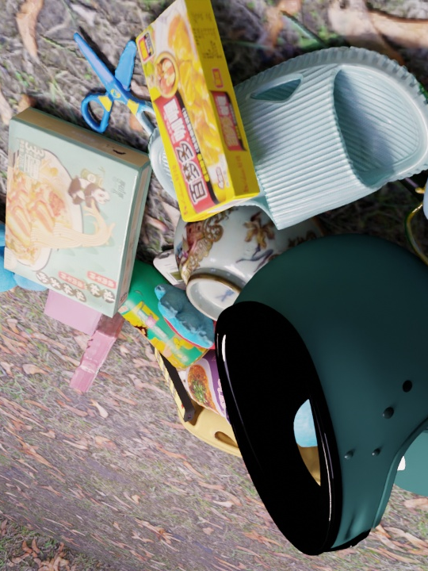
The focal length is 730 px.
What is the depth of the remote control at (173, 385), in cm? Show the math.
Opposite edges: (157, 350), (186, 422)
Real span parallel to the image plane ≈ 10.3 cm
Span in the image = √((186 - 157)² + (422 - 350)²) = 78 px
Depth = focal length · real span / span in the image = 730 · 10.3 / 78 = 96.4 cm
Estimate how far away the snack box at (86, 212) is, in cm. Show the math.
Opposite edges: (30, 108), (111, 316)
Real span parallel to the image plane ≈ 23.5 cm
Span in the image = √((111 - 30)² + (316 - 108)²) = 223 px
Depth = focal length · real span / span in the image = 730 · 23.5 / 223 = 76.9 cm
